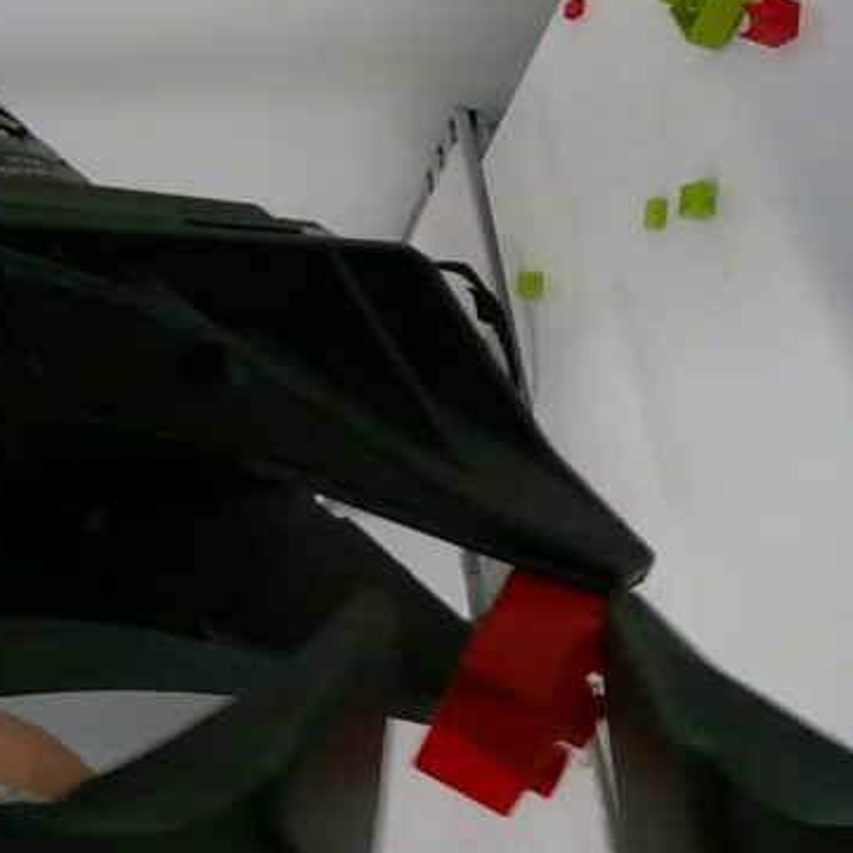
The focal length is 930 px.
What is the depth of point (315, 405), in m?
0.14
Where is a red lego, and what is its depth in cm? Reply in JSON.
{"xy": [521, 702], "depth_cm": 15.2}
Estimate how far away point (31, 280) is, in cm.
11.4
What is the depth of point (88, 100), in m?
0.77
